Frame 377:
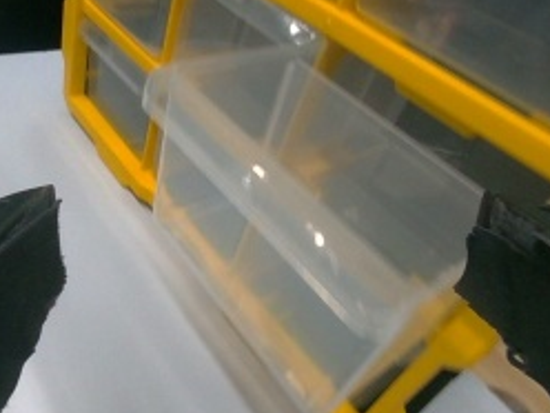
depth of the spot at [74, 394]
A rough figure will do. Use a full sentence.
From where the picture was taken, the spot at [74, 394] is about 27 cm away.

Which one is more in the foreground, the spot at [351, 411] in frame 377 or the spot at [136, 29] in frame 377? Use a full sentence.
Weighing the spot at [351, 411] in frame 377 against the spot at [136, 29] in frame 377 for camera distance, the nearer is the spot at [351, 411] in frame 377.

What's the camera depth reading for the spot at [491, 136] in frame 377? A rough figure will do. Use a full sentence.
The spot at [491, 136] in frame 377 appears at a camera distance of 19 cm.

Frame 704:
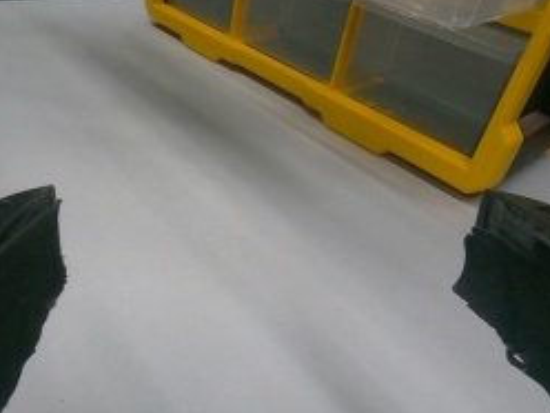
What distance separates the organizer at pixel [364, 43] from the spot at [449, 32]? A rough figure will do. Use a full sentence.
The actual distance between the organizer at pixel [364, 43] and the spot at [449, 32] is close to 7 cm.

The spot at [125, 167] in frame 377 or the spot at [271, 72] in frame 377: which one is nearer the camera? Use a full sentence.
Between the spot at [125, 167] in frame 377 and the spot at [271, 72] in frame 377, the one that comes first in depth is the spot at [271, 72] in frame 377.

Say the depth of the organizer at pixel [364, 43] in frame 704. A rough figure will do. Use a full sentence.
The organizer at pixel [364, 43] in frame 704 has a depth from the camera of 35 cm.

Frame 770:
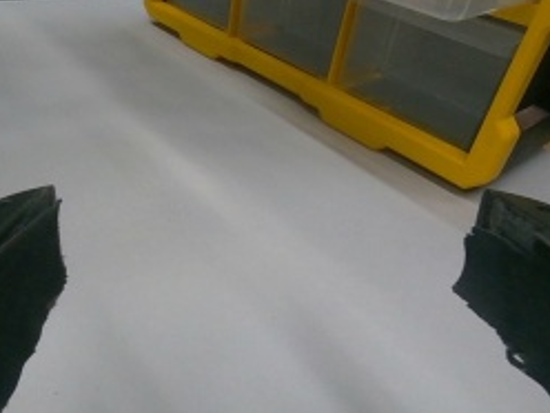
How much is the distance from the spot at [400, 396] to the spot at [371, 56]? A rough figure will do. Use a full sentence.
As the crow flies, the spot at [400, 396] to the spot at [371, 56] is 24 cm.

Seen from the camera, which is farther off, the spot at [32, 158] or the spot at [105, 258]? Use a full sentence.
For the spot at [32, 158] versus the spot at [105, 258], the deeper object is the spot at [32, 158].

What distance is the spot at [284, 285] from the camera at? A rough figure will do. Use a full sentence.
The spot at [284, 285] has a depth from the camera of 24 cm.

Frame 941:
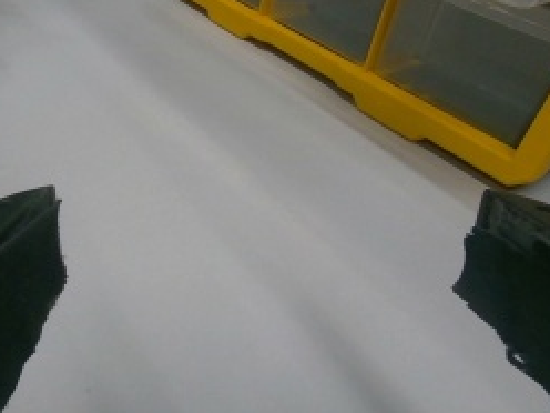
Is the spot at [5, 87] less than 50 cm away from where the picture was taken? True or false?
True

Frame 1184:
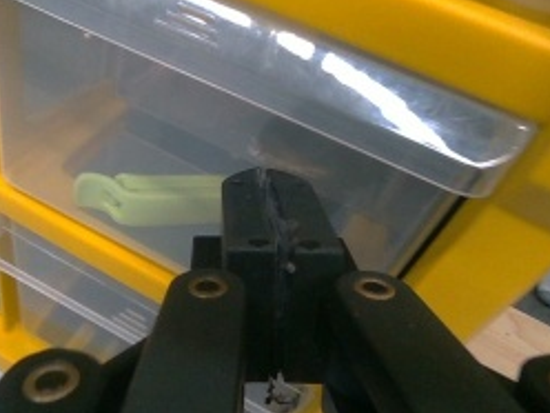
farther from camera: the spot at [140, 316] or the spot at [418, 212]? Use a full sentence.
Depth comparison of the spot at [140, 316] and the spot at [418, 212]: the farther is the spot at [140, 316].

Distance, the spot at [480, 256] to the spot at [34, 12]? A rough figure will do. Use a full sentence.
The 3D distance between the spot at [480, 256] and the spot at [34, 12] comes to 11 cm.

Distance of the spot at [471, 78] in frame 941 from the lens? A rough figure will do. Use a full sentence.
The spot at [471, 78] in frame 941 sits 32 cm from the camera.

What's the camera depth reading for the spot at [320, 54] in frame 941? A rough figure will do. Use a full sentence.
The spot at [320, 54] in frame 941 appears at a camera distance of 39 cm.

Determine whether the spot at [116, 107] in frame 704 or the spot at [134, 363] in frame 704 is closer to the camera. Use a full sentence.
In the depth comparison of the spot at [116, 107] in frame 704 and the spot at [134, 363] in frame 704, the closer one is the spot at [134, 363] in frame 704.

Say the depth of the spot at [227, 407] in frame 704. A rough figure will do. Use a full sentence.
The depth at the spot at [227, 407] in frame 704 is 18 cm.

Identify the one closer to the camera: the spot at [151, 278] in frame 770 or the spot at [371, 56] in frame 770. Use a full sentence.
Depth-wise, of the spot at [151, 278] in frame 770 and the spot at [371, 56] in frame 770, the nearer is the spot at [151, 278] in frame 770.

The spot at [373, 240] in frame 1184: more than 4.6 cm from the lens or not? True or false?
True

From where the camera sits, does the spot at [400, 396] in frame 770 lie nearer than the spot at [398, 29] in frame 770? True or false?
True

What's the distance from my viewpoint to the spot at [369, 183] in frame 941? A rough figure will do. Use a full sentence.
The estimated depth of the spot at [369, 183] in frame 941 from the camera is 30 cm.

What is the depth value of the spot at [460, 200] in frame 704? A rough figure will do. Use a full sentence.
The spot at [460, 200] in frame 704 lies at roughly 33 cm from the camera.

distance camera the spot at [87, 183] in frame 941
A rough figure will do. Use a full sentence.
The distance between the camera and the spot at [87, 183] in frame 941 comes out to 25 cm.

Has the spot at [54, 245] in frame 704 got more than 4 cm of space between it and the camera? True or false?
True

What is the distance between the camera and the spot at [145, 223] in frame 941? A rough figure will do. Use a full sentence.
The range from the camera to the spot at [145, 223] in frame 941 is 23 cm.

